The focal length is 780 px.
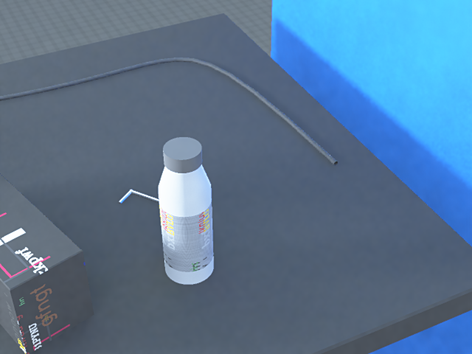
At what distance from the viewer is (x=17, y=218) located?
0.625 metres

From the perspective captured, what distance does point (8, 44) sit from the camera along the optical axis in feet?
8.567

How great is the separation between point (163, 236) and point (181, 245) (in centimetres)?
2.0

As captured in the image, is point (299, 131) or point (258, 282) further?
point (299, 131)

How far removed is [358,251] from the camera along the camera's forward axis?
69.9 centimetres

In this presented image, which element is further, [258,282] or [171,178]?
[258,282]

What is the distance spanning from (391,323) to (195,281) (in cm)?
16.7

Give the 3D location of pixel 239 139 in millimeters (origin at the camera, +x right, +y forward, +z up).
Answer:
(4, 835, 40)

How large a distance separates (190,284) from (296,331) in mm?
102

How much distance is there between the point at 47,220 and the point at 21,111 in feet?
0.961

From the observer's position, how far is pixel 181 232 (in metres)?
0.632

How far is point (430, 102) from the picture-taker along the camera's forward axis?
2.746ft

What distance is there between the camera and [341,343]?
619 mm

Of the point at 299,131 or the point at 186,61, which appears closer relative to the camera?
the point at 299,131

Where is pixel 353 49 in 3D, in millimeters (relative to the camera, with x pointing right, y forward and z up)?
(142, 948, 154)

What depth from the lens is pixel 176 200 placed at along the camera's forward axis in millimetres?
613

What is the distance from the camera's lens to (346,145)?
2.708 ft
